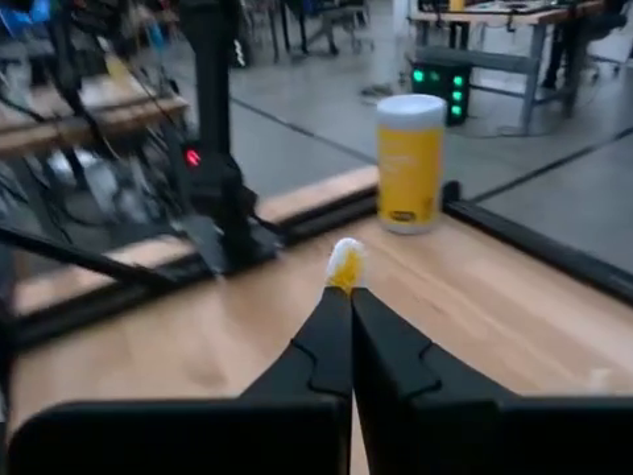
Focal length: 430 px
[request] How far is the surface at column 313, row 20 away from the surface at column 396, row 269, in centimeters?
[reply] 599.0 cm
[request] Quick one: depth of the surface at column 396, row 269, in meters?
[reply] 0.652 m
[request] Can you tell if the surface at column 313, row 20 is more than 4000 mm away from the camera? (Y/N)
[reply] Y
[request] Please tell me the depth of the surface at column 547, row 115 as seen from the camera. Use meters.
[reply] 3.600 m
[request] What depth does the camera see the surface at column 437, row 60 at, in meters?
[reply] 3.469 m
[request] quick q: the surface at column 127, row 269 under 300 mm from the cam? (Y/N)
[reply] N
